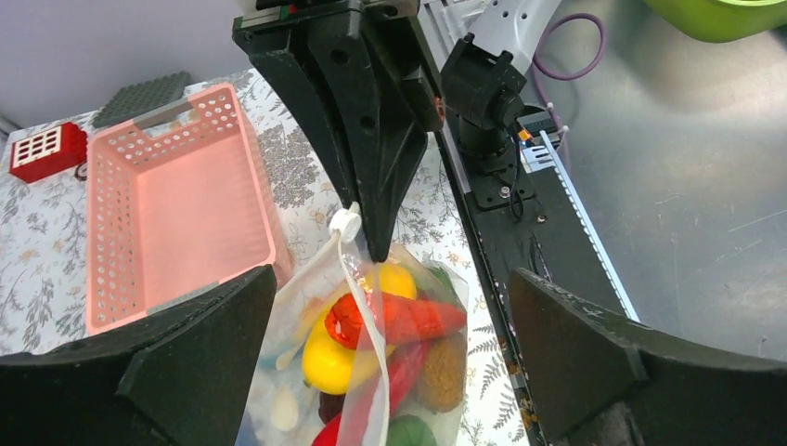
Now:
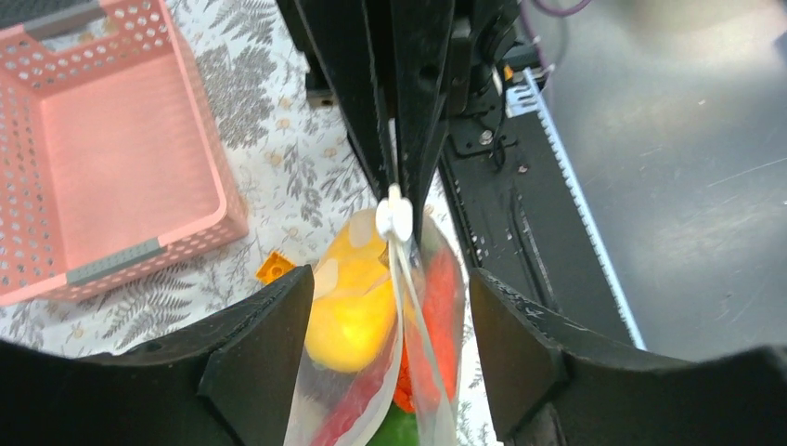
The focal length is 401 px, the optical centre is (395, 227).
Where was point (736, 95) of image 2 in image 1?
[752, 143]
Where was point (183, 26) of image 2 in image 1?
[249, 111]
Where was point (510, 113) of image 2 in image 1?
[528, 170]
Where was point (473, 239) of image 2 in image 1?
[496, 284]
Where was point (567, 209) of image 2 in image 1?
[586, 255]
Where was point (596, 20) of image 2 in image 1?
[605, 83]
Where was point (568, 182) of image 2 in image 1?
[586, 230]
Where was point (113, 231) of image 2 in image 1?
[184, 279]
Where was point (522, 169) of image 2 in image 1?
[540, 219]
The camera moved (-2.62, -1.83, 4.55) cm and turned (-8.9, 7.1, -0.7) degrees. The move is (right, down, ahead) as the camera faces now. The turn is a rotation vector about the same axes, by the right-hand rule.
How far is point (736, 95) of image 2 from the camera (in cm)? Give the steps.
Match in image 1: (752, 143)
Lens distortion: small
With the camera's turn undone = (752, 143) rotated by (8.9, -7.1, 0.7) degrees = (685, 91)
Disparity in x = 685 - 736 = -51 px
Pixels from centre = 685 - 395 = 290 px
Depth = (focal length × move right - pixels from centre × move ahead) / disparity = (401 × (-2.62) - 290 × 4.55) / (-51) = (-1050.62 - 1319.5) / (-51) = -2370.12 / (-51) = 46.5 cm
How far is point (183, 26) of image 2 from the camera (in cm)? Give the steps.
Match in image 1: (249, 111)
Lens distortion: small
With the camera's turn undone = (249, 111) rotated by (8.9, -7.1, 0.7) degrees = (180, 28)
Disparity in x = 180 - 183 = -3 px, too small to triangulate
Depth ≈ 51.4 cm
